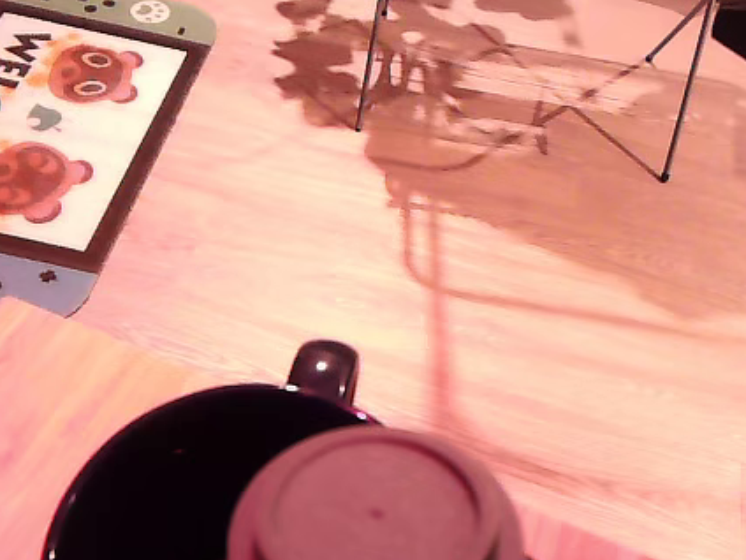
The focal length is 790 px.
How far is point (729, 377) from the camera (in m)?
1.303
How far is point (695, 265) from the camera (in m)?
1.454
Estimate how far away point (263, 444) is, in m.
0.190
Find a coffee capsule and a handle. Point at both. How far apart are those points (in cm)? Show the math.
Coffee capsule: at (373, 532), depth ≈ 8.6 cm
Handle: at (326, 368), depth ≈ 19.5 cm
Gap in the image plane ≈ 1.8 cm
Depth gap = 19.5 - 8.6 = 10.9 cm
Total distance = sqrt(gap in the image plane^2 + depth gap^2) = sqrt(1.8^2 + 10.9^2) = 11.0 cm
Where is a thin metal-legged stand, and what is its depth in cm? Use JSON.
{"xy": [690, 80], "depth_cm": 160.5}
